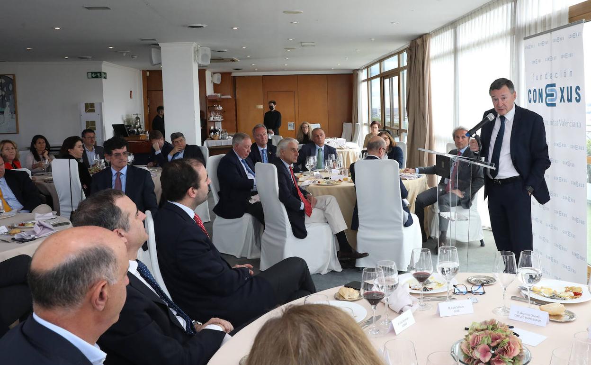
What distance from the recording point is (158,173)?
703cm

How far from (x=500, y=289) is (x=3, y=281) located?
95.4 inches

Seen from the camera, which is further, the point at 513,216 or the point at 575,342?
the point at 513,216

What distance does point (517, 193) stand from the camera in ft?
12.4

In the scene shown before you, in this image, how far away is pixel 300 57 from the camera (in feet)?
44.3

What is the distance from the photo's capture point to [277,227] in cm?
479

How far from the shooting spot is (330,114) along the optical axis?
19469 millimetres

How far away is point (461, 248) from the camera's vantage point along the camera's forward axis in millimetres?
5582

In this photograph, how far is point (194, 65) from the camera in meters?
10.0

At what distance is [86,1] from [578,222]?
5928mm

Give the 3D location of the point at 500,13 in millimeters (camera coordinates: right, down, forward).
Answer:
(2704, -2217, 6480)

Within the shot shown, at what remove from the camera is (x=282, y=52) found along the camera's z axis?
12.3 meters

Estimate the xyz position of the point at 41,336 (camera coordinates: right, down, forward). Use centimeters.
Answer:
(-63, 38, 122)

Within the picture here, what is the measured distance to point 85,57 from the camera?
12461 mm

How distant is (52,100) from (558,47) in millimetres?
12947

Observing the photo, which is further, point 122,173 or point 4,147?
point 4,147

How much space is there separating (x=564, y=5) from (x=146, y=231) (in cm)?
465

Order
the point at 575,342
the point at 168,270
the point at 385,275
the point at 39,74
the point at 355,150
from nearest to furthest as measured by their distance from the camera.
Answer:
the point at 575,342 < the point at 385,275 < the point at 168,270 < the point at 355,150 < the point at 39,74

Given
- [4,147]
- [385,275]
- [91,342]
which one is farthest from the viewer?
[4,147]

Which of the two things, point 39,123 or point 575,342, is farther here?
point 39,123

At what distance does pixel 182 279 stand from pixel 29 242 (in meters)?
1.40

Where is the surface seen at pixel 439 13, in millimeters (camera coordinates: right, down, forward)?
(2184, -2558, 7477)

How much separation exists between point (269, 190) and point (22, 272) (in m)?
2.40
